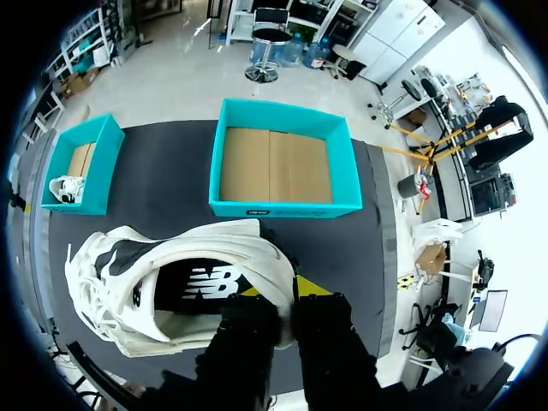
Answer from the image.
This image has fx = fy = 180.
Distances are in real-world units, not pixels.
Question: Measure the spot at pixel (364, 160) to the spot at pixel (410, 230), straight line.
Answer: 1.58 metres.

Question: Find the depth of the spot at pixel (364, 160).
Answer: 0.67 metres.

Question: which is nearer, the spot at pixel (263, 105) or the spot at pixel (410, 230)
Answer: The spot at pixel (263, 105).

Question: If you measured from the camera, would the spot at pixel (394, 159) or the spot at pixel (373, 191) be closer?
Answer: The spot at pixel (373, 191).

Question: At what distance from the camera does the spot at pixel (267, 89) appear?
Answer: 1.55 metres.

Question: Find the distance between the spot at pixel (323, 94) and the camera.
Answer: 1.76 metres.

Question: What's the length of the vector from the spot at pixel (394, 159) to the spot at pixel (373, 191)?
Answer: 1.64 metres.

